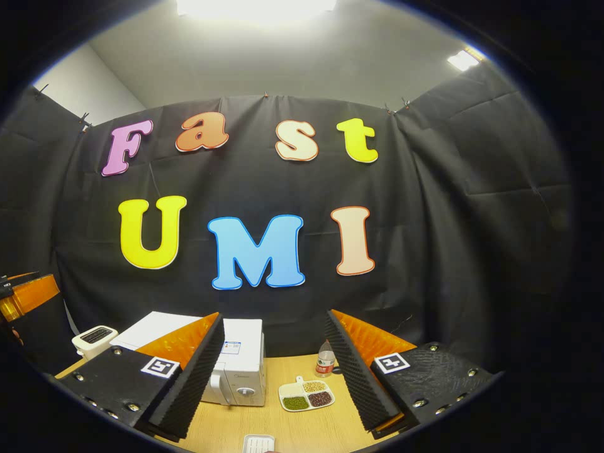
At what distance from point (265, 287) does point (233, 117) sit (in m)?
0.799

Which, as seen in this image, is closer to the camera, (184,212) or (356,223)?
(184,212)

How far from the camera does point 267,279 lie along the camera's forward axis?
68.9 cm

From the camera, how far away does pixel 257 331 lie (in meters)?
0.500

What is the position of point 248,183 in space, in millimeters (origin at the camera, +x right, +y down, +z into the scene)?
(-194, -181, 704)

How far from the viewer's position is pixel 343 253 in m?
0.761

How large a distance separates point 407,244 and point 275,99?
96.0 cm

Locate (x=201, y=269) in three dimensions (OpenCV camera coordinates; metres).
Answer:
(-0.351, 0.175, 0.632)

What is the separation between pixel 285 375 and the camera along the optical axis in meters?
0.513

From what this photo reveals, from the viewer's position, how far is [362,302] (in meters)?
0.755

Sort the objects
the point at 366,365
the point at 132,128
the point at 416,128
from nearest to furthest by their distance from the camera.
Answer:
the point at 366,365
the point at 132,128
the point at 416,128

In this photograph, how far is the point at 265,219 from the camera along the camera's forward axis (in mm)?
710

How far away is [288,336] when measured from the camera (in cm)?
67.0

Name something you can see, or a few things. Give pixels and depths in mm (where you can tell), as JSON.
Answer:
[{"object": "white tray", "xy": [258, 443]}, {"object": "white toaster", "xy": [94, 340]}, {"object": "small bottle", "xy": [326, 362], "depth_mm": 497}, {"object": "table", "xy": [219, 428]}, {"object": "microwave oven", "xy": [238, 371], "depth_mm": 305}]

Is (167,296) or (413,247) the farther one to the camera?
(413,247)

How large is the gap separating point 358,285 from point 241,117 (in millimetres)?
933

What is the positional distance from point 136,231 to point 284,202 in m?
0.587

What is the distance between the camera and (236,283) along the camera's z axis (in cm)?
66.3
